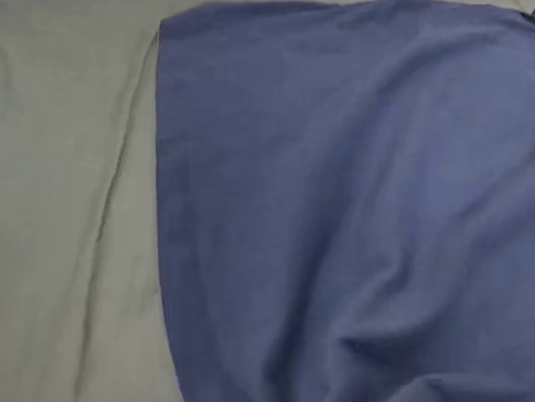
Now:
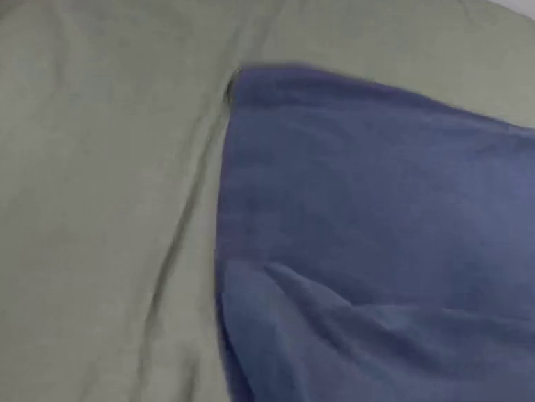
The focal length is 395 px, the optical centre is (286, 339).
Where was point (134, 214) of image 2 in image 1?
[84, 162]
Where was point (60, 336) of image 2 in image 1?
[37, 263]
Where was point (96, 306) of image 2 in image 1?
[62, 233]
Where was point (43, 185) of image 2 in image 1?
[11, 166]
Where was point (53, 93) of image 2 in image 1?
[7, 100]
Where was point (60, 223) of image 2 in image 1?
[27, 186]
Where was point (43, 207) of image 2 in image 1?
[13, 180]
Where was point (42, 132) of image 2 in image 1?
[3, 130]
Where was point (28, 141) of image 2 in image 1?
out of view
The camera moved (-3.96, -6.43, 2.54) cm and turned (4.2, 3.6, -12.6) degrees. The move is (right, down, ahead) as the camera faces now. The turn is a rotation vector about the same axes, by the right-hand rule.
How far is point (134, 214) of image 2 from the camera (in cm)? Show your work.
Match in image 1: (84, 162)
Lens distortion: too large to triangulate
Depth by eye ≈ 21.3 cm
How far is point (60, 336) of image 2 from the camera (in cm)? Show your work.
Match in image 1: (37, 263)
Lens distortion: too large to triangulate
Depth by eye ≈ 17.9 cm
